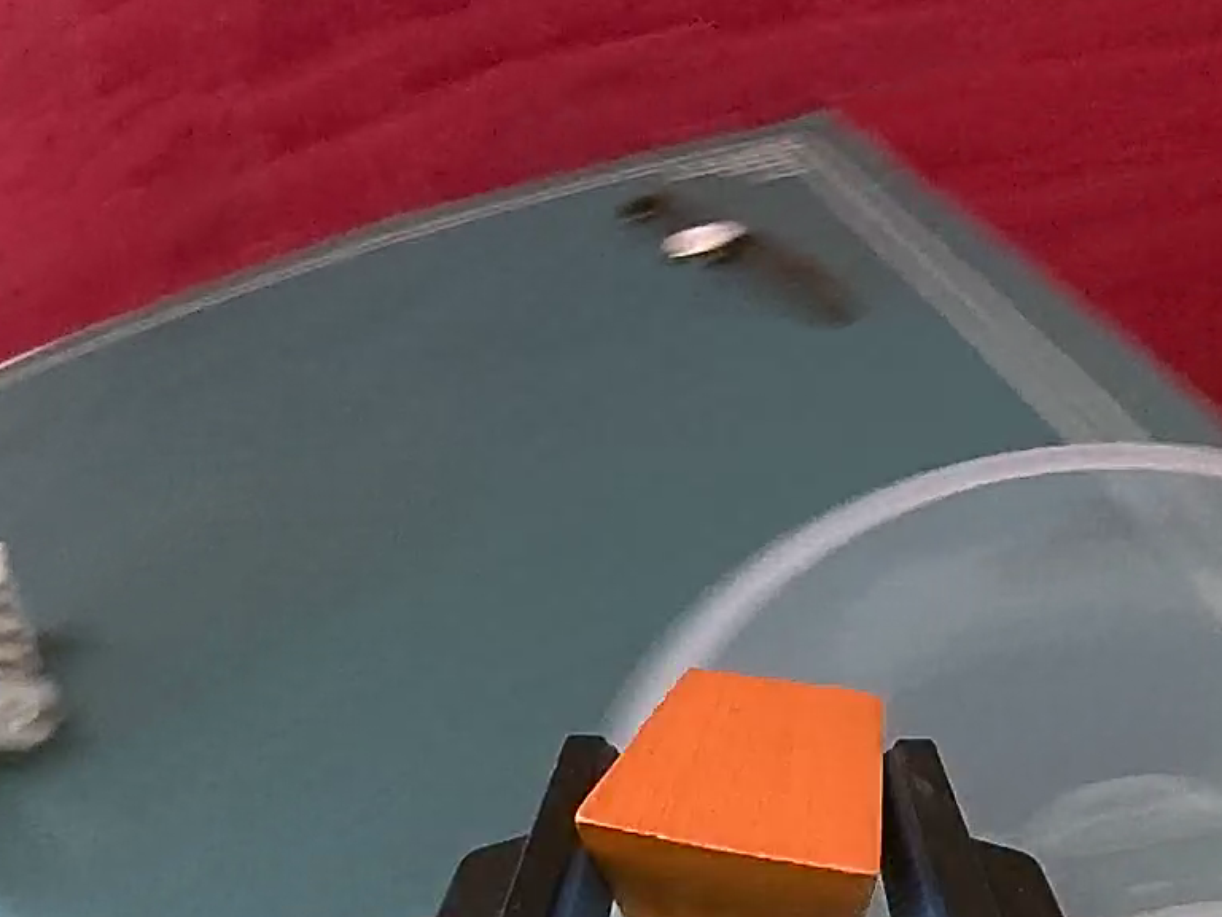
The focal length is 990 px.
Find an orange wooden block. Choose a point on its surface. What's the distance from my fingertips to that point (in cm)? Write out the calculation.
Where the fingertips would meet: at (749, 784), depth ≈ 12.9 cm
Orange wooden block: at (742, 811), depth ≈ 10.3 cm
Ahead = object depth − fingertip depth = 10.3 − 12.9 = -2.6 cm
Right of the fingertips ≈ -0.1 cm
Down from the fingertips ≈ -0.4 cm
Straight-line distance = √(ahead² + right² + down²) = √((-2.6)² + (-0.1)² + (-0.4)²) = 2.6 cm
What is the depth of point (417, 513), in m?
0.332
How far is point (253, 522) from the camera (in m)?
0.345
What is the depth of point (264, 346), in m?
0.468
